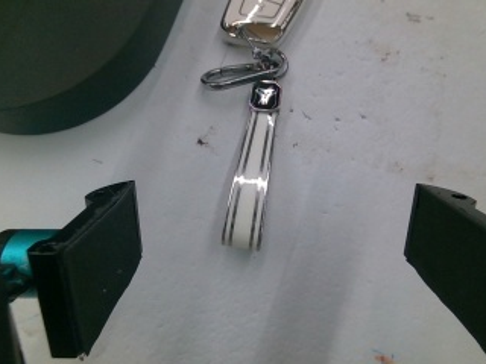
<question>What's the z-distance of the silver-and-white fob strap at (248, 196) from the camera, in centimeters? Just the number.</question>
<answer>15.0</answer>
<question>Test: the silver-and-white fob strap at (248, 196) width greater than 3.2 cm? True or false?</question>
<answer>false</answer>
